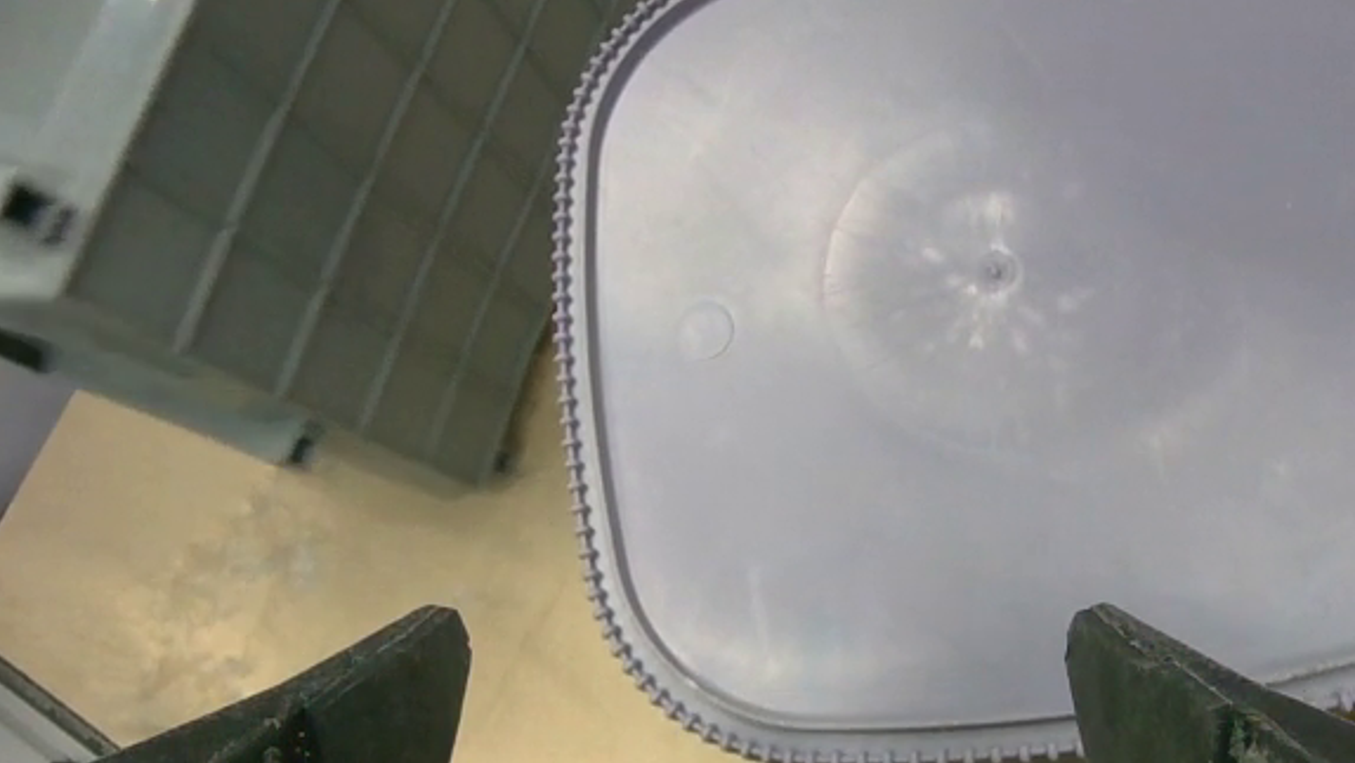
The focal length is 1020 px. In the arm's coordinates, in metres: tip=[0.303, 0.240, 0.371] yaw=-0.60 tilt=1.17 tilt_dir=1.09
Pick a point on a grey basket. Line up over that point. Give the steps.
Grey basket: at (1065, 315)
Where the gripper would land: (844, 669)
Error right in the picture ≈ 0.048 m
Error up in the picture ≈ 0.070 m
Picture right, in the arm's axes = (cos(yaw), sin(yaw)) = (cos(-0.60), sin(-0.60)) = (0.825, -0.565)
Picture up, in the arm's axes = (-sin(yaw), cos(yaw)) = (0.565, 0.825)
Move = error right × picture right + error up × picture up = 0.048 × (0.825, -0.565) + 0.070 × (0.565, 0.825) = (0.079, 0.031) m
Target = tip + move = (0.303, 0.240) + (0.079, 0.031) = (0.382, 0.271) m
Length of the move = √(0.079² + 0.031²) = 0.085 m
Lined up before the move (within 0.02 m)? 0.085 ≥ 0.02, so no
